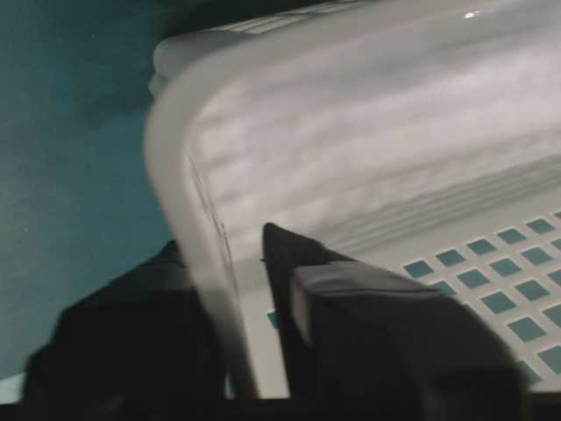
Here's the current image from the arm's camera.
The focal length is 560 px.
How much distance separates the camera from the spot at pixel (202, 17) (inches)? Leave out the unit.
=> 7.1
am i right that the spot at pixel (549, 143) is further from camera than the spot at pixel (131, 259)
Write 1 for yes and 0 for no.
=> 1
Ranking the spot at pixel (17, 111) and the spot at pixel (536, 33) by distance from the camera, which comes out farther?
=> spot at pixel (536, 33)
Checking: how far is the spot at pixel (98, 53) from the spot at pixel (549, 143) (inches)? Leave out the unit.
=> 7.9
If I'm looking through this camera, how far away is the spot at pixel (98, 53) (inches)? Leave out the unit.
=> 7.0
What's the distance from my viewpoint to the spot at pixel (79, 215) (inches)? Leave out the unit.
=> 7.8
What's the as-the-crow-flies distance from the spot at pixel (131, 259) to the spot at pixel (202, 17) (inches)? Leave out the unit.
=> 3.6
